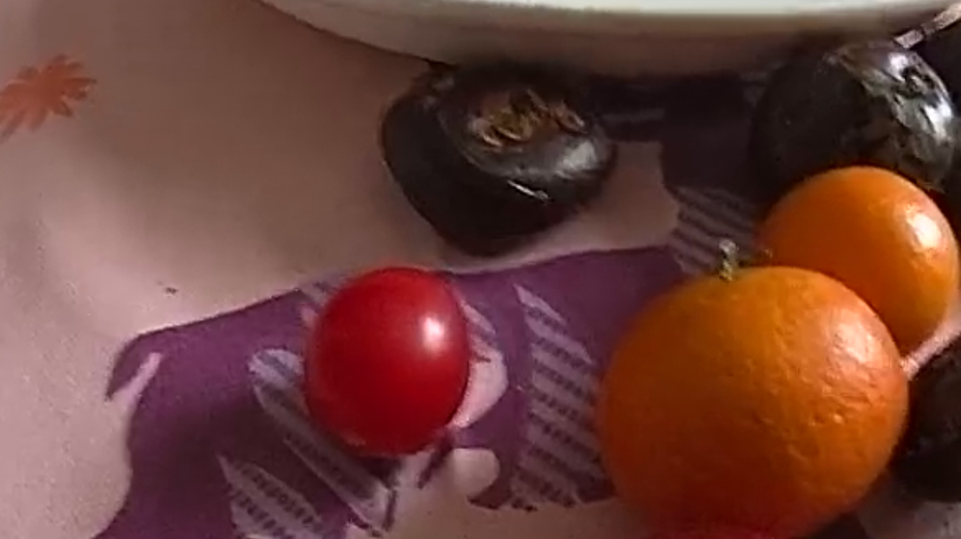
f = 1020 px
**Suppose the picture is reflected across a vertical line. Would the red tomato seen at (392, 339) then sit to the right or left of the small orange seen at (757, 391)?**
right

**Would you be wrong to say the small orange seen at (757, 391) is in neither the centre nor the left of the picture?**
no

